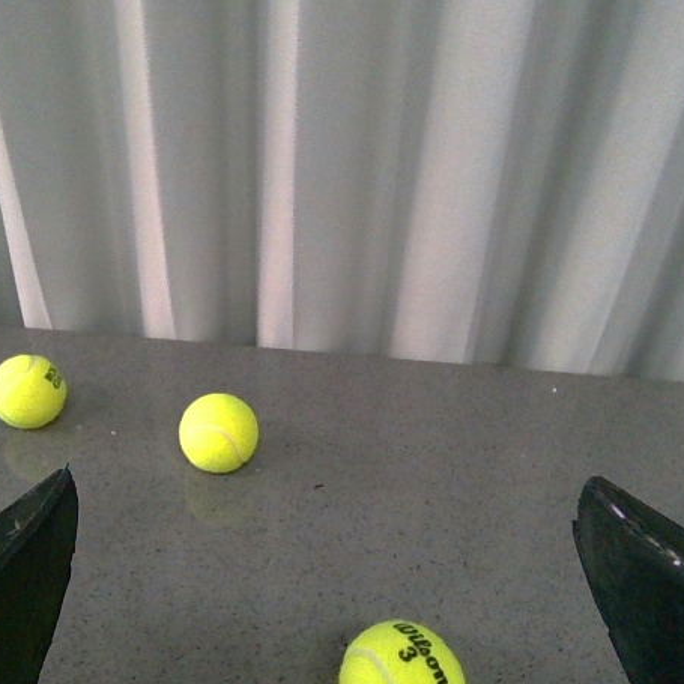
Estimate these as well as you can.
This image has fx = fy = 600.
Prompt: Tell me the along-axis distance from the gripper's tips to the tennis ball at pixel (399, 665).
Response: 10.8 cm

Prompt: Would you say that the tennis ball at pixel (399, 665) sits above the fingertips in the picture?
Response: no

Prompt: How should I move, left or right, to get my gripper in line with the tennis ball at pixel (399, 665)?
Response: right

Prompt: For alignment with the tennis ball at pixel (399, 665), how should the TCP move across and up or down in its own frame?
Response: right by 5.8 cm, then down by 21.9 cm

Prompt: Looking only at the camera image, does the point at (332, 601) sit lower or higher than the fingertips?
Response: lower

